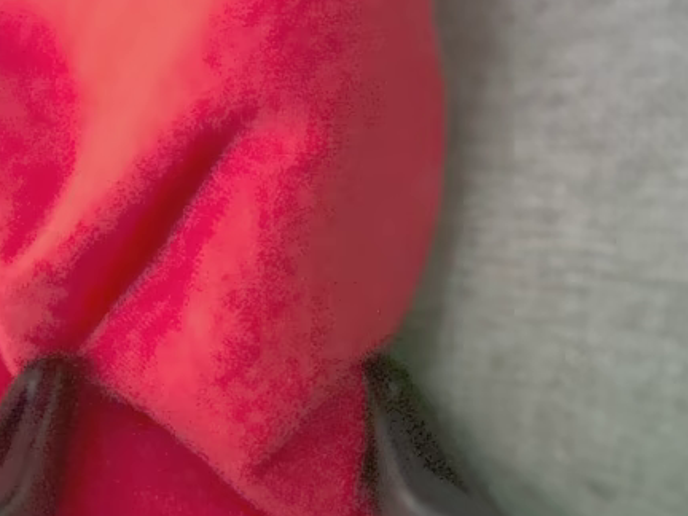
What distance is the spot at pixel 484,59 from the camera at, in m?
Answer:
0.092 m.
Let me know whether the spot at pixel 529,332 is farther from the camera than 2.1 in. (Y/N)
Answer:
Y.
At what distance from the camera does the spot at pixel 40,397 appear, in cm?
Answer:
9.3 cm.
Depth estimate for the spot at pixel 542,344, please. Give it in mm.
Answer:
89 mm.
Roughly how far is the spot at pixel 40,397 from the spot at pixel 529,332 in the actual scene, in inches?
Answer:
2.3 in.
